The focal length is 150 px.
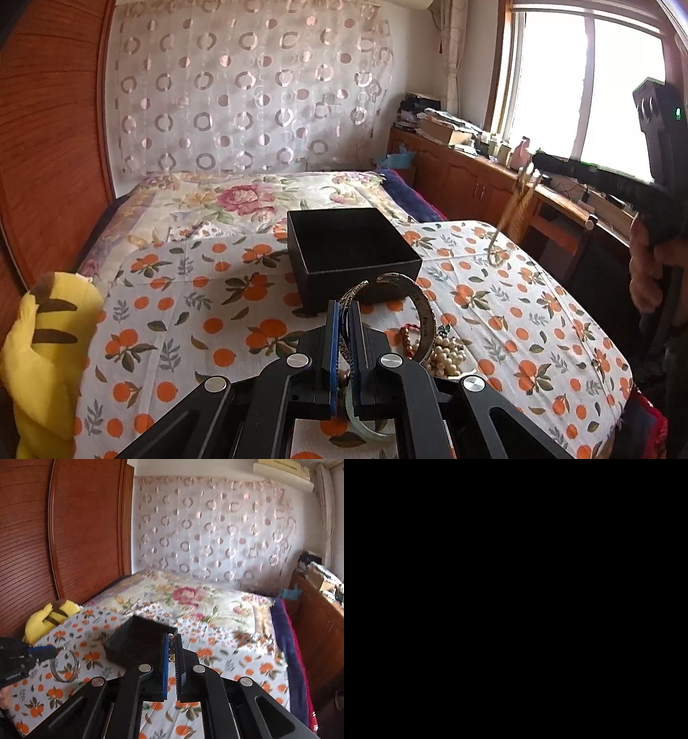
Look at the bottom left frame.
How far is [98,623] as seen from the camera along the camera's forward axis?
436 millimetres

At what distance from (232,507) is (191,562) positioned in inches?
38.91

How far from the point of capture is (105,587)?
122.7cm

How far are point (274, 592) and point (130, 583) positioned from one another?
189.8 centimetres

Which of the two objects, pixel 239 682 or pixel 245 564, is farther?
pixel 245 564

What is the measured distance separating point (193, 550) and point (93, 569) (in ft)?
4.616

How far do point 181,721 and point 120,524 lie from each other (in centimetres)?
144.1

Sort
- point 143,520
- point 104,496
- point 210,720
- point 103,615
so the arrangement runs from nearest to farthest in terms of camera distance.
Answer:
point 210,720
point 103,615
point 104,496
point 143,520

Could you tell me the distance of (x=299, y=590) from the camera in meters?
1.316

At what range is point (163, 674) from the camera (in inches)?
3.12

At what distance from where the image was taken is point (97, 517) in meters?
0.954

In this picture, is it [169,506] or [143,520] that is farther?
[143,520]

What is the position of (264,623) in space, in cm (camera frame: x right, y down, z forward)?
(65.9, 17.0, 92.0)

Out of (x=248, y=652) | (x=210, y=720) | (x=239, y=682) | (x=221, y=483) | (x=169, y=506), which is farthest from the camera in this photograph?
(x=169, y=506)

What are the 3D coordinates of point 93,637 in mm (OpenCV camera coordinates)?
(-222, 108, 380)

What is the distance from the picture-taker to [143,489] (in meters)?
1.837

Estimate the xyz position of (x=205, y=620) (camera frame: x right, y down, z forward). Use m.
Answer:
(0.213, 0.133, 0.938)

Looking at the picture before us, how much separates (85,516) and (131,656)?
1.041 meters

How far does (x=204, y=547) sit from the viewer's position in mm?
1966

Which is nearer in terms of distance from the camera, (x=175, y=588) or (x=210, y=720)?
(x=210, y=720)

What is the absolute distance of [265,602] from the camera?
3.860 ft

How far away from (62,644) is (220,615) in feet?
2.990

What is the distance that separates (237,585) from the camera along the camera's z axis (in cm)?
202.4
